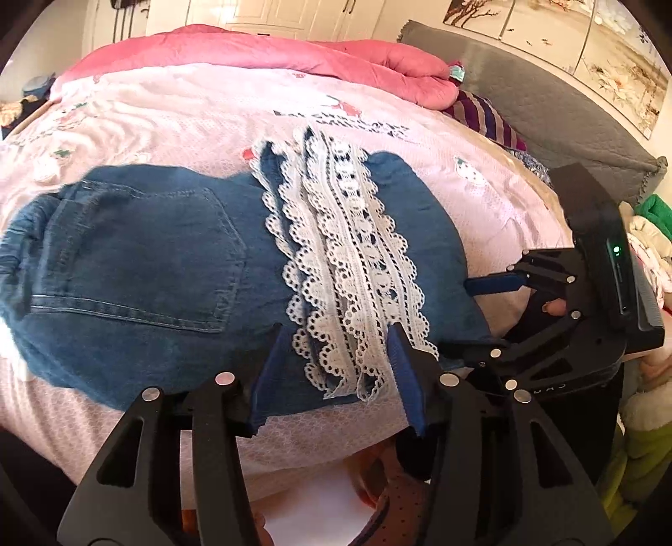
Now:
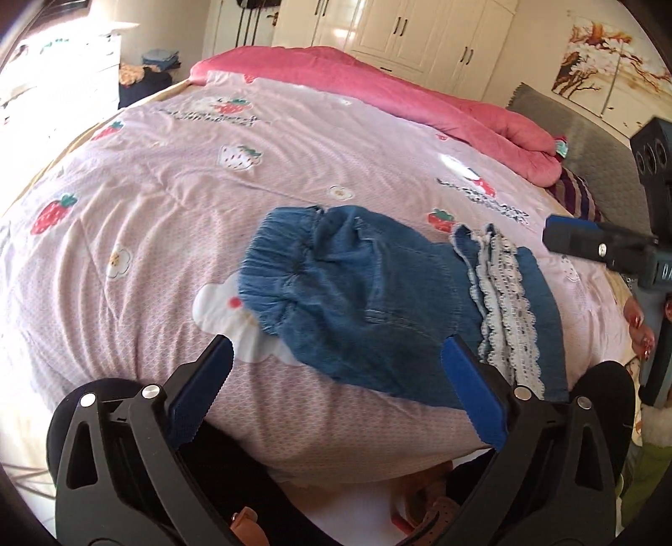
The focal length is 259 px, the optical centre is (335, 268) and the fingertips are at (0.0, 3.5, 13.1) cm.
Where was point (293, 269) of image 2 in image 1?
[12, 268]
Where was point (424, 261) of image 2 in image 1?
[177, 203]
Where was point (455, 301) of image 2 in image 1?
[229, 245]
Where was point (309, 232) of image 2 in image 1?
[32, 220]
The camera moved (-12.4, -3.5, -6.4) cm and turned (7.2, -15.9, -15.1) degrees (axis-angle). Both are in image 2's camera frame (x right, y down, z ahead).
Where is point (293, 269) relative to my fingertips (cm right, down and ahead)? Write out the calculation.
Same point in image 1: (12, 268)
Lens distortion: too large to triangulate
Estimated depth ≈ 16.1 cm
Right of the camera = (x − centre x) × depth / focal length = (293 − 335) × 16.1 / 259 = -2.6 cm
Down from the camera = (y − centre y) × depth / focal length = (269 − 268) × 16.1 / 259 = 0.1 cm
Offset = (right, down, depth) − fingertips = (-2.6, 0.1, 16.1) − (0.0, 3.5, 13.1) = (-2.6, -3.4, 3.0) cm
Between the fingers? no
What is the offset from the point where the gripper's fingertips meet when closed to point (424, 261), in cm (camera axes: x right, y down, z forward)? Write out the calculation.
Same point in image 1: (177, 203)
Lens distortion: too large to triangulate
Estimated depth ≈ 22.3 cm
Right of the camera ≈ 8.0 cm
Down from the camera ≈ -0.6 cm
Offset = (right, down, depth) − fingertips = (8.0, -0.6, 22.3) − (0.0, 3.5, 13.1) = (8.0, -4.1, 9.2) cm
Between the fingers? no
